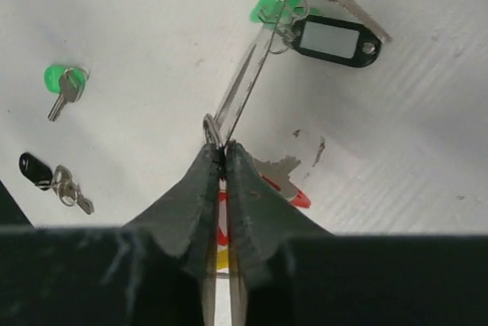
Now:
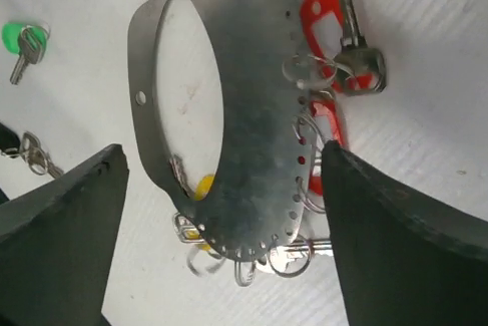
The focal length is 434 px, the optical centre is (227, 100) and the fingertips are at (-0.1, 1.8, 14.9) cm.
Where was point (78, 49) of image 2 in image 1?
[115, 89]
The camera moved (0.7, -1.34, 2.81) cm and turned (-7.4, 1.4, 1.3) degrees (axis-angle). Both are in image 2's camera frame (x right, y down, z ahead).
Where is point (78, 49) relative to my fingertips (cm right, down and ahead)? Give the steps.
Match in image 1: (115, 89)
Lens distortion: small
Corrected for the turn = (115, 89) rotated by (7.4, -1.4, -1.3) degrees = (101, 35)
Disparity in x = 101 - 78 = 23 px
Pixels from centre = 101 - 227 = -126 px
Depth = (focal length * move right - pixels from centre * move ahead) / disparity = (434 * 0.7 - (-126) * 2.81) / 23 = (303.8 - (-354.06)) / 23 = 657.86 / 23 = 28.6 cm
Right of the camera = (x - centre x) * depth / focal length = (78 - 227) * 28.6 / 434 = -9.8 cm
Down from the camera = (y - centre y) * depth / focal length = (49 - 100) * 28.6 / 434 = -3.4 cm
Offset = (right, down, depth) - fingertips = (-9.8, -3.4, 28.6) - (-0.1, 1.8, 14.9) = (-9.7, -5.2, 13.7) cm
Would closing now pinch that exact spot? no
